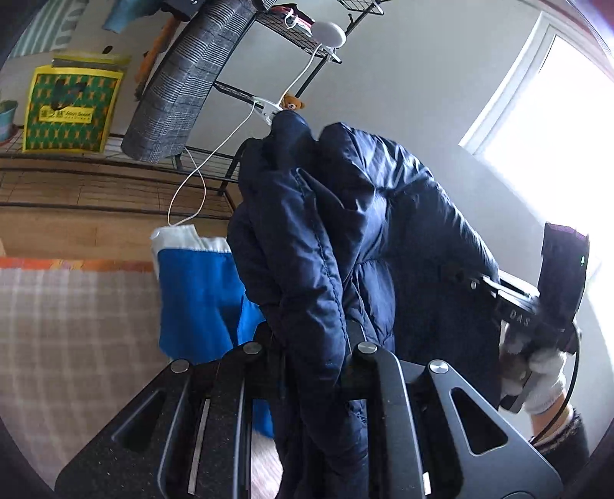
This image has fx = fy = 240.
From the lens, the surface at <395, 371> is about 68 mm away.
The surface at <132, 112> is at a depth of 608 mm.
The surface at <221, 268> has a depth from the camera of 277 mm.
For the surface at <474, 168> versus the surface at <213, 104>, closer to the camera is the surface at <474, 168>.
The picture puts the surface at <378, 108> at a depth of 948 mm.
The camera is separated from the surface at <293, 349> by 81 mm.
